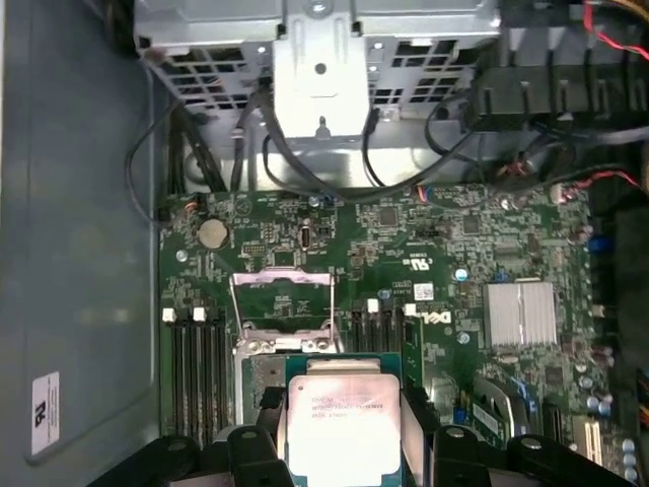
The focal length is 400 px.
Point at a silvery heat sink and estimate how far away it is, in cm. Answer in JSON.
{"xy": [519, 314], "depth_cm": 26.7}
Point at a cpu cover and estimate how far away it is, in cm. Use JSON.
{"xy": [282, 296], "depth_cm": 28.0}
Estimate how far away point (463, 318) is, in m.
0.28
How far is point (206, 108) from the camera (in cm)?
29.0
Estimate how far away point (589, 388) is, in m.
0.27
